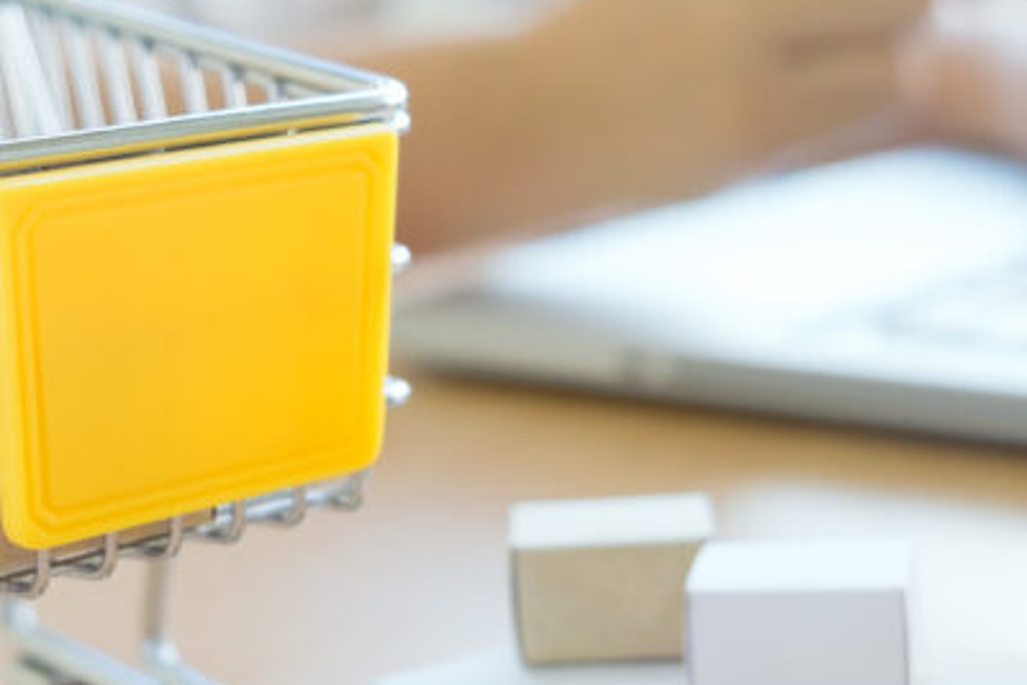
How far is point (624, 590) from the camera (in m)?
0.291
